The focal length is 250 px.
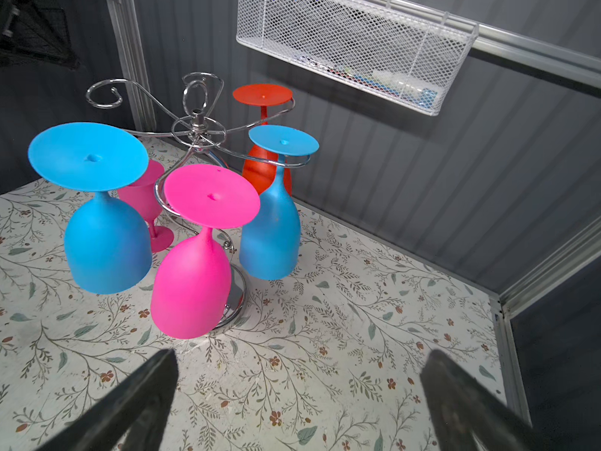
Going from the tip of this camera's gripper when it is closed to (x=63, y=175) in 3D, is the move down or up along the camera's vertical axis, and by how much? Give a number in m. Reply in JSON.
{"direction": "up", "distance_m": 0.084}

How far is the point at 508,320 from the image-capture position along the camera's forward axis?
633mm

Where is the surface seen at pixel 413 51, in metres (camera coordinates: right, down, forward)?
(0.177, -0.254, 0.387)

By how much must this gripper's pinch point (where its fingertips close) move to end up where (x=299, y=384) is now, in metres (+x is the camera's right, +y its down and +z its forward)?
(-0.002, 0.197, 0.327)

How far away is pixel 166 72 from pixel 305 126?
0.451 meters

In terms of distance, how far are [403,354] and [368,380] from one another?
9.5 centimetres

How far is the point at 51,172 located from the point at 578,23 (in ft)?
2.218

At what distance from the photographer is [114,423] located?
0.217ft

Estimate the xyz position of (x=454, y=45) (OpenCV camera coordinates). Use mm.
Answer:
(219, -239, 351)

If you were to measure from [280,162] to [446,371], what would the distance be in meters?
0.234

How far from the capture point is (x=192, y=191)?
0.207m

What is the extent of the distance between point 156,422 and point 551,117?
654 mm

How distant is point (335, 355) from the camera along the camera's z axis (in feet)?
1.527

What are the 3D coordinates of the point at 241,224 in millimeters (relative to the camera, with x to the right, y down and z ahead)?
(-47, -1, 203)

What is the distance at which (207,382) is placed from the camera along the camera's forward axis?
15.81 inches

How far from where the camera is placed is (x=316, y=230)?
26.68 inches

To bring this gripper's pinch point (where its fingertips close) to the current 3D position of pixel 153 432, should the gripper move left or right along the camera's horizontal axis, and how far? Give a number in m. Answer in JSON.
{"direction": "left", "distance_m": 0.049}

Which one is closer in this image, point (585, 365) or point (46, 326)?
point (46, 326)

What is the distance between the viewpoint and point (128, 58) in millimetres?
726

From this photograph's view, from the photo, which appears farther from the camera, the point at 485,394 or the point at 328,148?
the point at 328,148

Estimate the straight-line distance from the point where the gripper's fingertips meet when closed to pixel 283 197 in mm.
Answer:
224

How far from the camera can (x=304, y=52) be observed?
1.468 feet

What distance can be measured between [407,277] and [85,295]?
26.43 inches

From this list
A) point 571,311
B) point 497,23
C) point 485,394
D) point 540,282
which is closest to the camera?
point 485,394

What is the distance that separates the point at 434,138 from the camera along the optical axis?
1.760 feet

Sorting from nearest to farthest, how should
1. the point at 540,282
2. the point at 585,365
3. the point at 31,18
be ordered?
the point at 31,18, the point at 585,365, the point at 540,282
